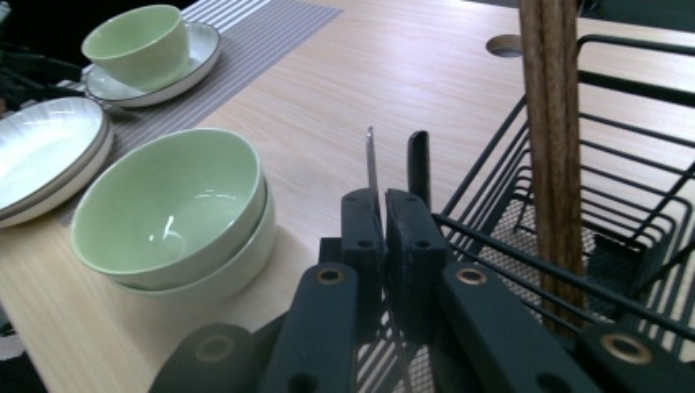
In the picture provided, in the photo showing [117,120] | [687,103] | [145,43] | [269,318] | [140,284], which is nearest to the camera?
[687,103]

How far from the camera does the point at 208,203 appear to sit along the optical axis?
0.946ft

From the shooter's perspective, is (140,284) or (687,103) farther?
(140,284)

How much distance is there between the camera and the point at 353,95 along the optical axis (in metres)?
0.396

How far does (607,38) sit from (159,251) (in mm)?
300

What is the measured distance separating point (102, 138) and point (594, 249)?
17.39 inches

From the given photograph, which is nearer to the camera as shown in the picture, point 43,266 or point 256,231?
point 256,231

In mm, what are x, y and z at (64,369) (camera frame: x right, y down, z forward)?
(-203, 125, 255)

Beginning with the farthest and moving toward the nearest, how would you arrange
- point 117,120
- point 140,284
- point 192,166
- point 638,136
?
1. point 117,120
2. point 638,136
3. point 192,166
4. point 140,284

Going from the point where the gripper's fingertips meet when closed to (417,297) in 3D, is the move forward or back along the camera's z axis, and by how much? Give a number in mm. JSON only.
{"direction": "back", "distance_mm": 36}

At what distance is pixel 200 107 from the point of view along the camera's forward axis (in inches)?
16.99

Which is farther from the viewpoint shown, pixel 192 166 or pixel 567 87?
pixel 192 166

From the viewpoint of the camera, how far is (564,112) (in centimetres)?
15.4

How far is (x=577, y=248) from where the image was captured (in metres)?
0.162

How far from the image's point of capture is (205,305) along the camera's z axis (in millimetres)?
268

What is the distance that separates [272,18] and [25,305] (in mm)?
471

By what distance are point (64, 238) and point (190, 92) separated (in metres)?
0.222

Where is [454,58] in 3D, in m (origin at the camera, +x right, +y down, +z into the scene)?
(0.126, -0.160, 0.409)

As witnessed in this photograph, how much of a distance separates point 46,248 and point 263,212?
25.4 cm

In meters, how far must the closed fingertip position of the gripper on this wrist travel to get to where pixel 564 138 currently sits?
0.102

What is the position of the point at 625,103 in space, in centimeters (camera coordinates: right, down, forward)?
(25.5, -8.5, 32.2)

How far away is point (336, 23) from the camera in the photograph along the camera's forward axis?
505mm

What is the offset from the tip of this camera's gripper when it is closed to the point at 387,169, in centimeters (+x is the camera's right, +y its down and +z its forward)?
(2.9, -3.3, 20.9)

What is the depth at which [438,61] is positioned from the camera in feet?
1.344

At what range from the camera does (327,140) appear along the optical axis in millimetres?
359

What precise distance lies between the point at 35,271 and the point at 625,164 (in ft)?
1.679

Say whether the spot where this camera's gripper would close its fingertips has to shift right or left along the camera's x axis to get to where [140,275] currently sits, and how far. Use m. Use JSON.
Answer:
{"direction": "left", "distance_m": 0.120}
